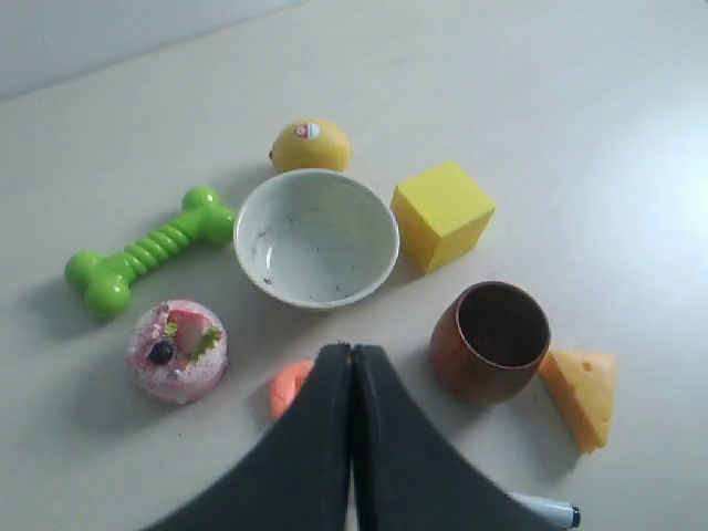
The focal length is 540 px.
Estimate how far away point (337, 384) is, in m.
0.096
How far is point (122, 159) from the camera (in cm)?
50.9
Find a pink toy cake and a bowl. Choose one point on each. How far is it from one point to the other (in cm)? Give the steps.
Pink toy cake: pixel (178, 360), depth: about 36.8 cm
Bowl: pixel (315, 237), depth: about 47.4 cm
Difference in the image plane: about 11.9 cm
Depth difference = 47.4 - 36.8 = 10.6 cm
Distance = sqrt(difference in the image plane^2 + depth difference^2) = sqrt(11.9^2 + 10.6^2) = 15.9 cm
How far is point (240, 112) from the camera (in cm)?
56.0
